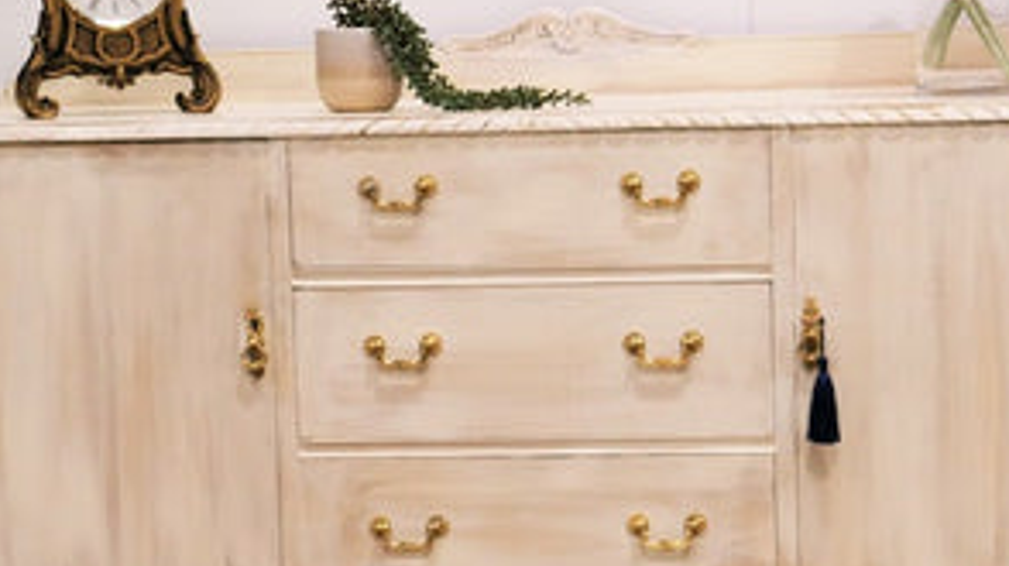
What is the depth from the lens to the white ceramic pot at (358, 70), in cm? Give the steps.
Opposite edges: (315, 80), (402, 80)
Physical span parallel to the image plane ~ 10.7 cm
Apparent span = 402 - 315 = 87 px
Focal length ~ 2290 px
Depth = focal length * physical span / apparent span = 2290 * 10.7 / 87 = 281.6 cm
